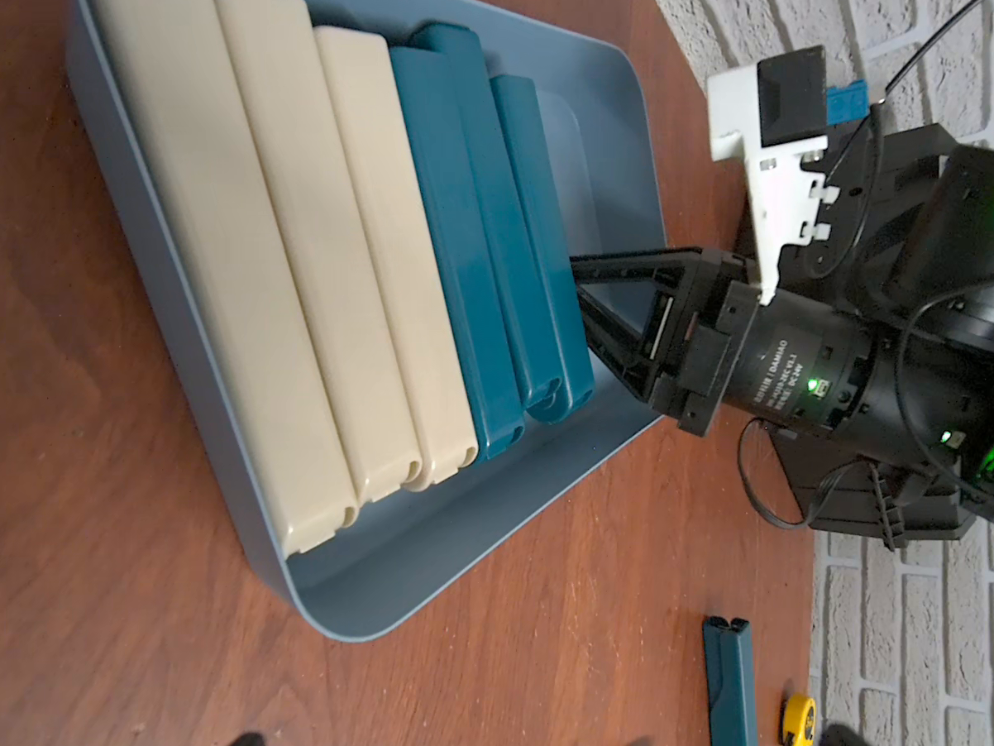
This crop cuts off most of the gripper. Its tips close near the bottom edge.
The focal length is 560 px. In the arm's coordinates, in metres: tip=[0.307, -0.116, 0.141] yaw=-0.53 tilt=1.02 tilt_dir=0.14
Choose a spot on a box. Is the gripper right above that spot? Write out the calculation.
Box: at (421, 572)
Spot straight below the gripper: (218, 625)
Error right in the image ≈ 0.052 m
Error up in the image ≈ 0.013 m
Image right, in the arm's axes = (cos(yaw), sin(yaw)) = (cos(-0.53), sin(-0.53)) = (0.863, -0.506)
Image up, in the arm's axes = (-sin(yaw), cos(yaw)) = (0.506, 0.863)
Move = error right · image right + error up · image up = 0.052 · (0.863, -0.506) + 0.013 · (0.506, 0.863) = (0.051, -0.015) m
New position = tip + move = (0.307, -0.116) + (0.051, -0.015) = (0.358, -0.131) m
Distance to move = √(0.051² + (-0.015)²) = 0.053 m
Lined up (within 0.02 m)? 0.053 ≥ 0.02, so no
